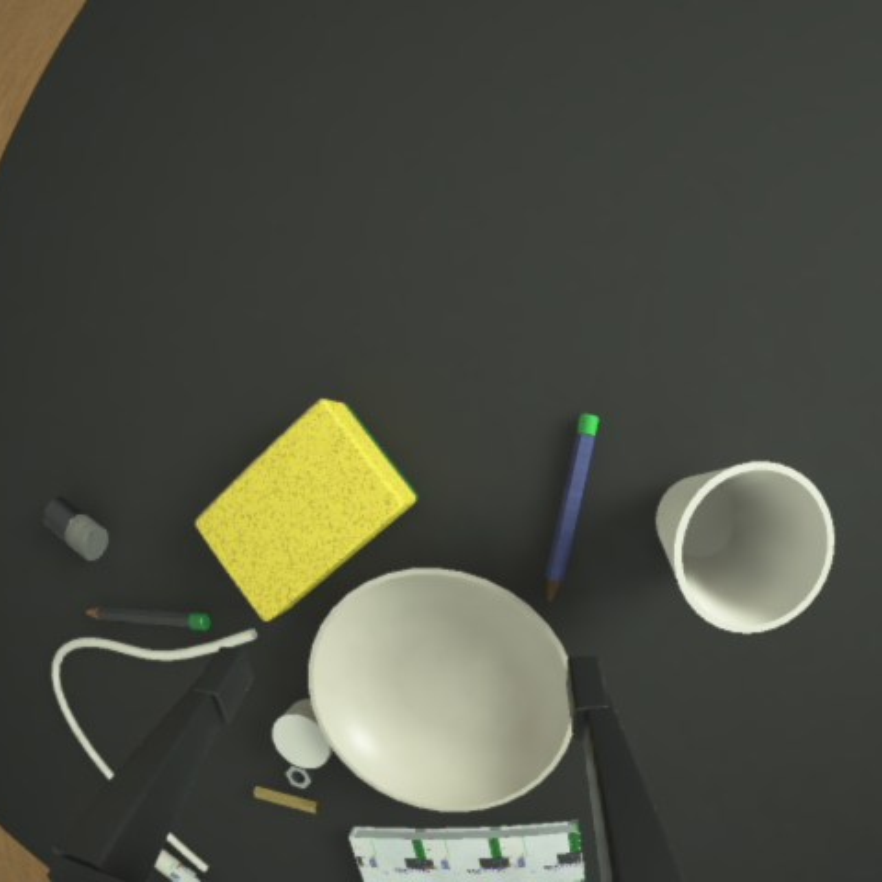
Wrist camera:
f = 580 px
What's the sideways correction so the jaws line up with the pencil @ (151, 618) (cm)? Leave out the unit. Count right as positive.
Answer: -21.8
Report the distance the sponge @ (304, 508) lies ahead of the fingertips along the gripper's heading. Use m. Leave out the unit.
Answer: 0.160
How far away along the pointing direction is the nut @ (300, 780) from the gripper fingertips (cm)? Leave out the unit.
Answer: 13.4
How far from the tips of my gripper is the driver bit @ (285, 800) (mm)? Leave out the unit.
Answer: 297
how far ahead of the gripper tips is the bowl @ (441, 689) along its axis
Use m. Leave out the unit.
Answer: 0.151
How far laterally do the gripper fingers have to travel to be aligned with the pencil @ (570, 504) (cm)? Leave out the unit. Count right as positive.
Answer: 5.9
